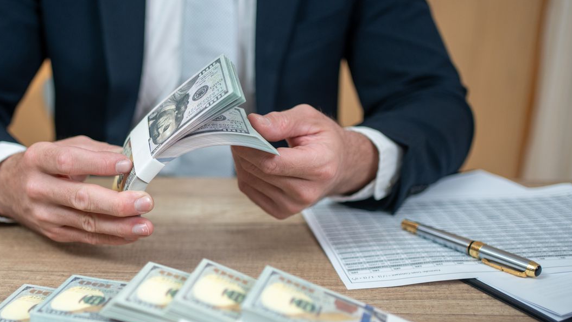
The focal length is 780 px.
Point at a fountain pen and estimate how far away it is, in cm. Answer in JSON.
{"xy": [477, 250], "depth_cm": 57.3}
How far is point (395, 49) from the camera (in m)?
0.831
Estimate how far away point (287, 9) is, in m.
0.808
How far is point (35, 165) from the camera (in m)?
0.577
